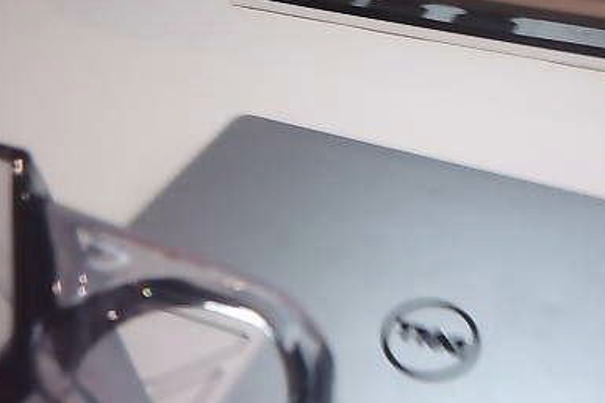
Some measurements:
1. Which way should a wrist camera swing, right or left, to re-center its view from the silver laptop at (588, 383) to the round logo at (429, 336)?
(1) right (2) left
(2)
2. Tapping the silver laptop at (588, 383) on its right edge sends it which way, away from the centre or toward the centre of the image?
(1) toward the centre (2) away from the centre
(1)
3. If you were aiming the camera, would you swing it left or right to put the round logo at (429, 336) dead centre?
(1) right (2) left
(1)
